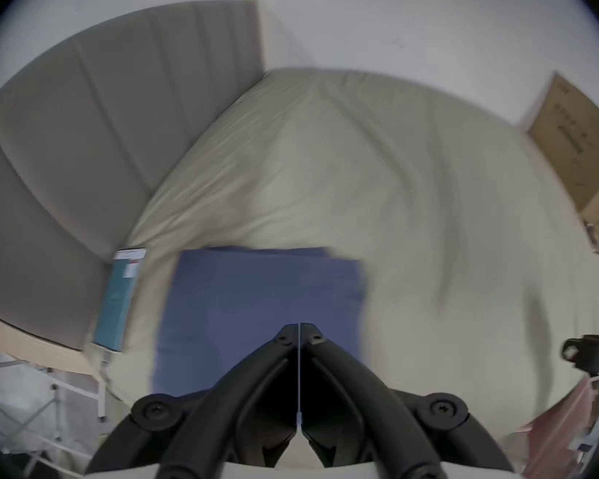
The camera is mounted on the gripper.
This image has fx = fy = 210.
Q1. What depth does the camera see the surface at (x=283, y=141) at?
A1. 39 cm

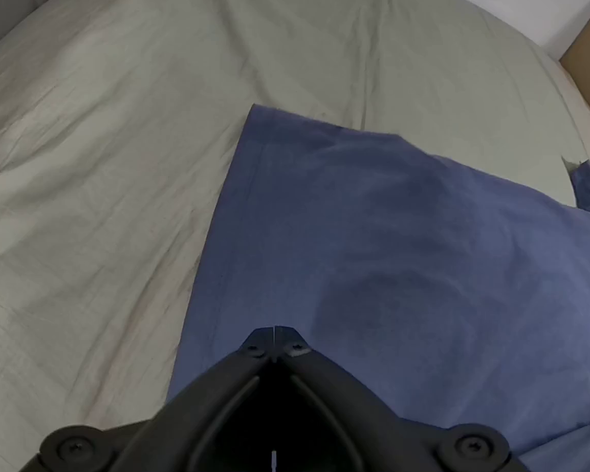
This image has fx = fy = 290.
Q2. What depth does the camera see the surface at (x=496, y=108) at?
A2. 32 cm

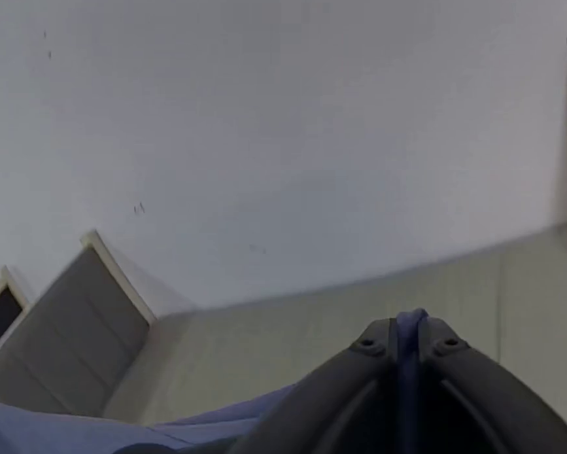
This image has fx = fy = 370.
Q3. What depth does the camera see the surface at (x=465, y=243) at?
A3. 91 cm

